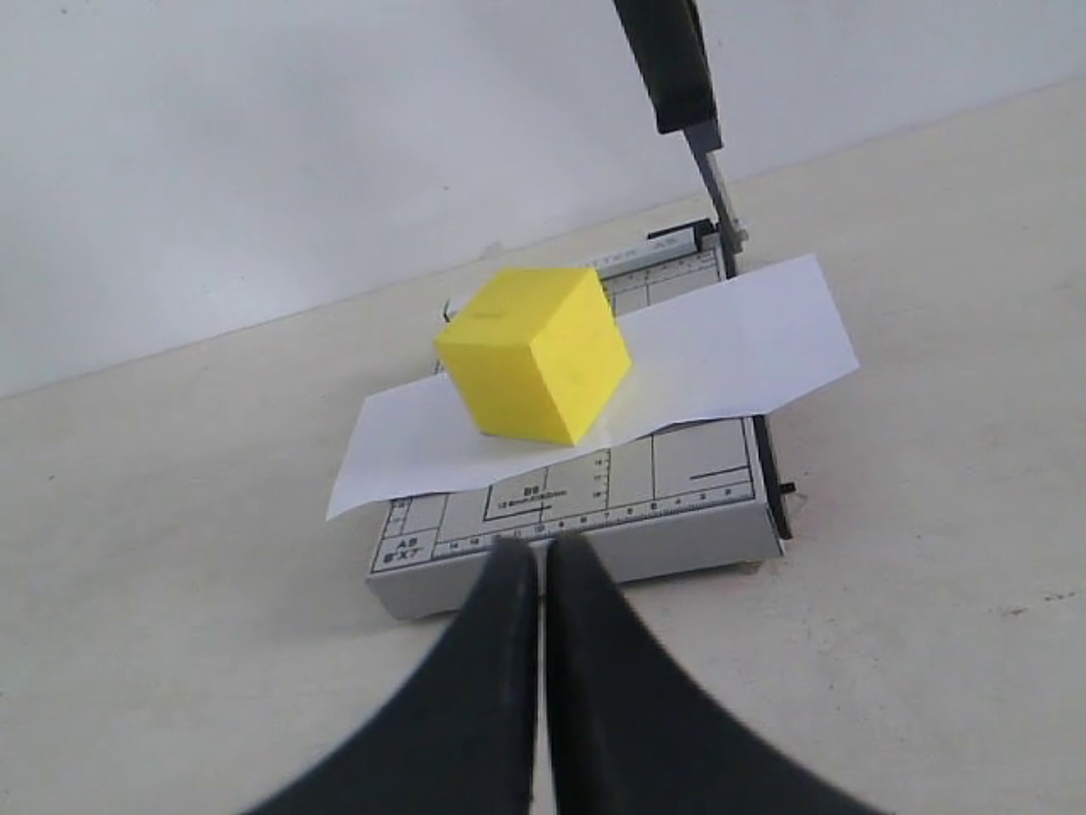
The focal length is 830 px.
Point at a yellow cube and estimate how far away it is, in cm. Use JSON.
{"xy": [533, 352], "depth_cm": 35.5}
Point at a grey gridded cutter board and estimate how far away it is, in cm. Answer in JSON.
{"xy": [672, 501], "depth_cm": 33.4}
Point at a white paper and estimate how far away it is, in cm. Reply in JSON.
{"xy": [730, 348], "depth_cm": 39.7}
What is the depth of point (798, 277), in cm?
42.2
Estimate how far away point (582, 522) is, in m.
0.34
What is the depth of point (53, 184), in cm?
69.0
